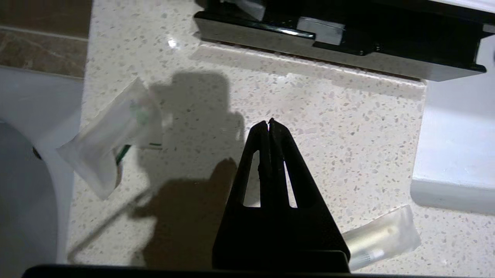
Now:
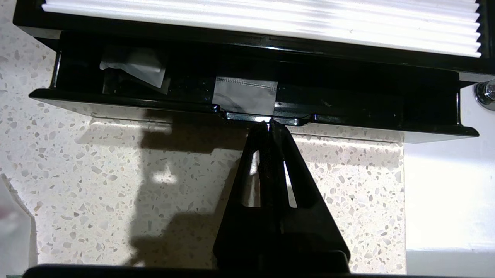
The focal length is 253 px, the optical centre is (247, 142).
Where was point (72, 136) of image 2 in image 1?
[186, 53]
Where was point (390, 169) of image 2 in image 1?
[414, 101]
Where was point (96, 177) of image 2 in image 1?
[202, 85]
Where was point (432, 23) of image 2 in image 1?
out of view
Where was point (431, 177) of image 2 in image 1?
[440, 126]
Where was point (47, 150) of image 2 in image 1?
[168, 62]
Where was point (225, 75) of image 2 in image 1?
[307, 15]
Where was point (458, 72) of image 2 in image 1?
[483, 23]
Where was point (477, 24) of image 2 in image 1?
out of view
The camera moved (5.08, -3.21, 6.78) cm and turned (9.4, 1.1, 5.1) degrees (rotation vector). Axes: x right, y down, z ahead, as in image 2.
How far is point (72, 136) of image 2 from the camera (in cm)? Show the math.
Match in image 1: (186, 53)
Lens distortion: small
Corrected for the turn = (186, 53) rotated by (-9.4, -1.1, -5.1) degrees = (178, 103)
Disparity in x = 178 − 72 = 106 px
Pixels from centre = 178 − 247 = -69 px
Depth = (focal length × move right − pixels from centre × move ahead) / disparity = (253 × 5.08 − (-69) × 6.78) / 106 = (1285.24 − (-467.82)) / 106 = 1753.06 / 106 = 16.5 cm
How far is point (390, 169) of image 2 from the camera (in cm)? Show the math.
Match in image 1: (414, 101)
Lens distortion: small
Corrected for the turn = (414, 101) rotated by (-9.4, -1.1, -5.1) degrees = (402, 129)
Disparity in y = 129 − 169 = -40 px
Pixels from centre = 129 − 142 = -13 px
Depth = (focal length × move down − pixels from centre × move ahead) / disparity = (253 × (-3.21) − (-13) × 6.78) / (-40) = (-812.13 − (-88.14)) / (-40) = -723.99 / (-40) = 18.1 cm
